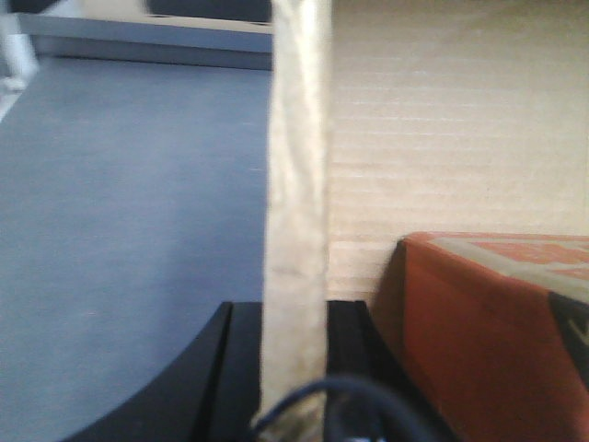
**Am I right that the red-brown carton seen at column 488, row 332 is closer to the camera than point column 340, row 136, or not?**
yep

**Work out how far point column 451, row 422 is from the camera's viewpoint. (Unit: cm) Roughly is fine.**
18 cm

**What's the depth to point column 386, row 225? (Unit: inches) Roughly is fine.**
9 in

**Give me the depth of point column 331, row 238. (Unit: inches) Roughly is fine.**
9 in

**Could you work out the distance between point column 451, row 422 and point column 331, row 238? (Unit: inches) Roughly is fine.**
4 in

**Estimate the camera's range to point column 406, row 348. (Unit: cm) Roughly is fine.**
23 cm

